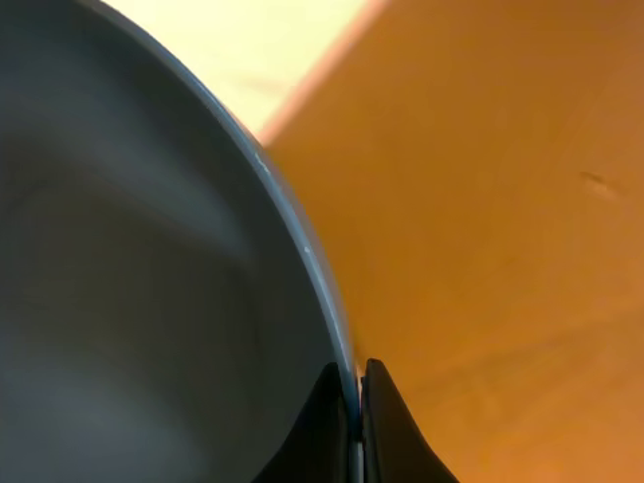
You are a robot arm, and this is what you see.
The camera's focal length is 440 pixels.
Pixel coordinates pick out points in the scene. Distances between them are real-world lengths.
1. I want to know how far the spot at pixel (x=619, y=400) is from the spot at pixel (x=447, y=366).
17.4 cm
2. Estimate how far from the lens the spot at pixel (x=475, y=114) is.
42.9 cm
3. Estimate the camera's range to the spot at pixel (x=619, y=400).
39.3 cm
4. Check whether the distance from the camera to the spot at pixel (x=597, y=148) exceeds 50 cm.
No
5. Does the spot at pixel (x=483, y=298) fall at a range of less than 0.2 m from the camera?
No
